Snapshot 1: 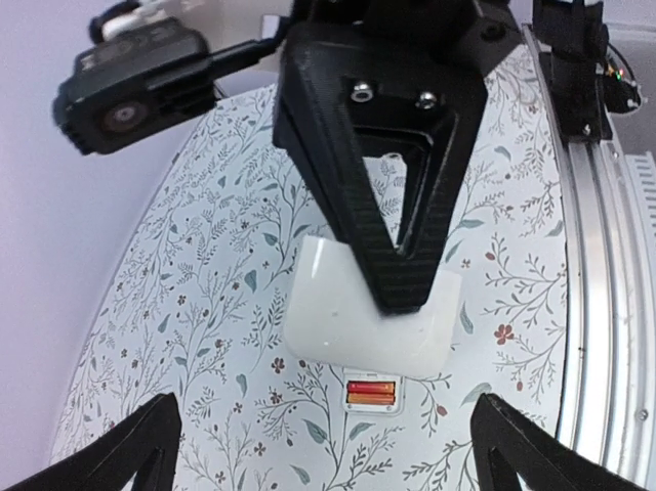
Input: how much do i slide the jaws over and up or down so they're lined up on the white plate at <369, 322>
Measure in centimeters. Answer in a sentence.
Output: 1.2 cm to the right and 2.4 cm up should do it.
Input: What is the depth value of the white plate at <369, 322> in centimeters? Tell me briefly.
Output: About 9.9 cm from the camera.
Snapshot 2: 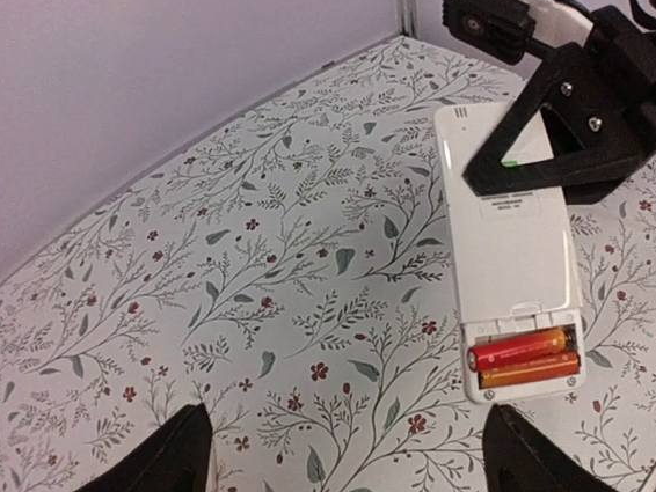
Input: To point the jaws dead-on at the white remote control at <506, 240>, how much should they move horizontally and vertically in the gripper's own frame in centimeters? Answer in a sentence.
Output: Move 6.6 cm to the right and 1.7 cm up.
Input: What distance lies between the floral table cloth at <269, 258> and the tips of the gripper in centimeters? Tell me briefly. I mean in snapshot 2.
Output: approx 33.8 cm
